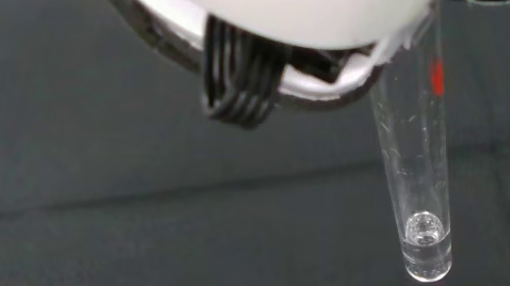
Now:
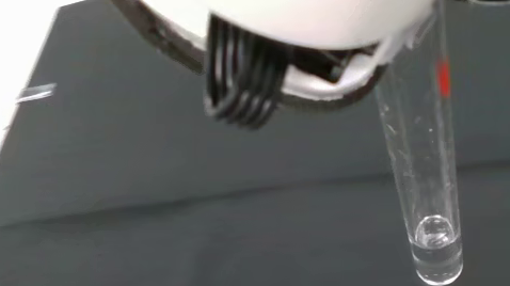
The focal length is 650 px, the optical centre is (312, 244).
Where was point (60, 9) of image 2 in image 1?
out of view
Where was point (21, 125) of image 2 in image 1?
out of view
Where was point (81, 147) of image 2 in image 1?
out of view
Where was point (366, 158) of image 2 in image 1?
[108, 182]
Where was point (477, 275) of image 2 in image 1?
out of view
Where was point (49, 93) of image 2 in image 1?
out of view
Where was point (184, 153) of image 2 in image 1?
out of view
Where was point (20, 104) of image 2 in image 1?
out of view
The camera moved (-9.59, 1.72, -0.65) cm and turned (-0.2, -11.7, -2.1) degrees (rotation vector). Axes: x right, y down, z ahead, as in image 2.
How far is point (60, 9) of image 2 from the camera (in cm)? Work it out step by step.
Same point in image 1: out of view, so can't triangulate
Depth by eye ≈ 82.5 cm
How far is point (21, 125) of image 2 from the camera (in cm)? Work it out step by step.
Same point in image 1: out of view, so can't triangulate
Depth by eye ≈ 71.2 cm
